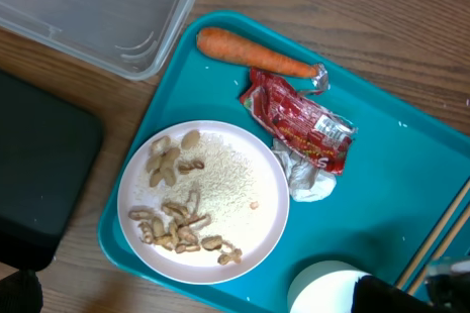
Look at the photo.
If you edit the photo so the carrot and the red wrapper trade places, would the carrot then be on the left or right of the red wrapper? Right
If this shot were printed on clear film and looked at from the back, would the red wrapper appear on the left or right of the carrot? Left
Sliding a ruler held flat across the picture from its bottom edge upward, which of the carrot or the red wrapper does the ruler reach first? The red wrapper
With pixel columns counted from the left edge, is the teal tray near (413, 160)'s column minus the centre column negative or positive? Positive
